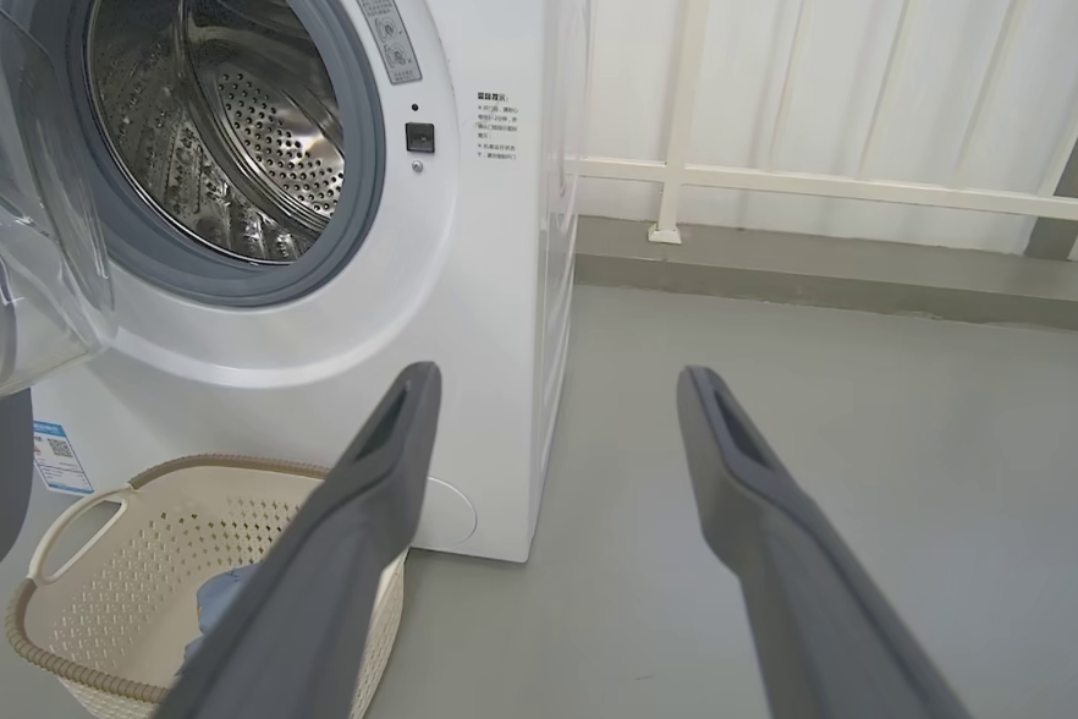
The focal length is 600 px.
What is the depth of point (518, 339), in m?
0.48
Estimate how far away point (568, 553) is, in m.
0.65
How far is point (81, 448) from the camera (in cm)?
63.6
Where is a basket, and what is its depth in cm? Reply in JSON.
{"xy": [103, 618], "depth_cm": 51.2}
